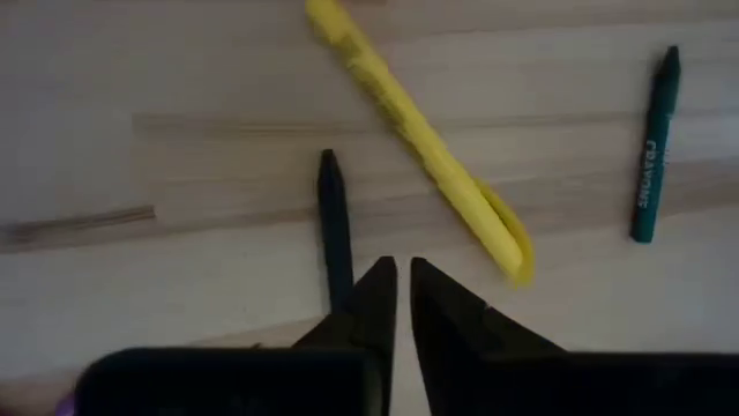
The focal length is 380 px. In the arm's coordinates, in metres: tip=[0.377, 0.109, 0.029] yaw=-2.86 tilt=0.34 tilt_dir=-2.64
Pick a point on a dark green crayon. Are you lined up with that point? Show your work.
Dark green crayon: pixel (652, 146)
Where the gripper would land: (366, 235)
Offset right in the image ≈ 0.132 m
Offset up in the image ≈ 0.031 m
Image right, in the arm's axes = (cos(yaw), sin(yaw)) = (cos(-2.86), sin(-2.86)) = (-0.961, -0.278)
Image up, in the arm's axes = (-sin(yaw), cos(yaw)) = (0.278, -0.961)
Move = offset right × image right + offset up × image up = 0.132 × (-0.961, -0.278) + 0.031 × (0.278, -0.961) = (-0.118, -0.066) m
Target = tip + move = (0.377, 0.109) + (-0.118, -0.066) = (0.259, 0.043) m
Distance to move = √((-0.118)² + (-0.066)²) = 0.135 m
Lined up (within 0.02 m)? 0.135 ≥ 0.02, so no
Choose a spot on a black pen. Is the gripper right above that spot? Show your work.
Black pen: pixel (335, 225)
Where the gripper would land: (366, 235)
Offset right in the image ≈ -0.013 m
Offset up in the image ≈ 0.006 m
Image right, in the arm's axes = (cos(yaw), sin(yaw)) = (cos(-2.86), sin(-2.86)) = (-0.961, -0.278)
Image up, in the arm's axes = (-sin(yaw), cos(yaw)) = (0.278, -0.961)
Move = offset right × image right + offset up × image up = -0.013 × (-0.961, -0.278) + 0.006 × (0.278, -0.961) = (0.014, -0.002) m
Target = tip + move = (0.377, 0.109) + (0.014, -0.002) = (0.391, 0.107) m
Distance to move = √(0.014² + (-0.002)²) = 0.014 m
Lined up (within 0.02 m)? 0.014 < 0.02, so yes
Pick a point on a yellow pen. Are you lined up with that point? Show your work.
Yellow pen: pixel (434, 154)
Where the gripper would land: (366, 235)
Offset right in the image ≈ 0.022 m
Offset up in the image ≈ 0.031 m
Image right, in the arm's axes = (cos(yaw), sin(yaw)) = (cos(-2.86), sin(-2.86)) = (-0.961, -0.278)
Image up, in the arm's axes = (-sin(yaw), cos(yaw)) = (0.278, -0.961)
Move = offset right × image right + offset up × image up = 0.022 × (-0.961, -0.278) + 0.031 × (0.278, -0.961) = (-0.013, -0.036) m
Target = tip + move = (0.377, 0.109) + (-0.013, -0.036) = (0.364, 0.073) m
Distance to move = √((-0.013)² + (-0.036)²) = 0.038 m
Lined up (within 0.02 m)? 0.038 ≥ 0.02, so no
